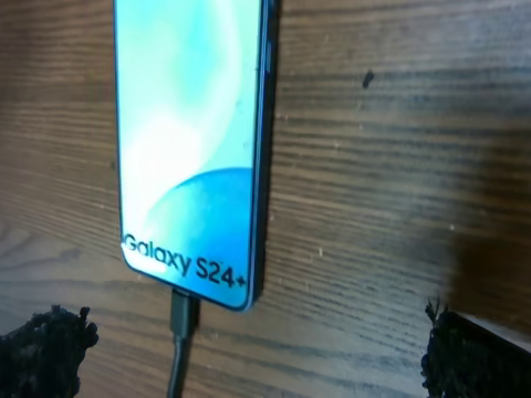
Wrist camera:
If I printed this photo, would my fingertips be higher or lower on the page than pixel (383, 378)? In the photo, the fingertips appear higher than pixel (383, 378).
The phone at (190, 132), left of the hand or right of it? Left, I think.
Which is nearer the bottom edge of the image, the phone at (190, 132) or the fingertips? The fingertips are nearer the bottom of the image than the phone at (190, 132).
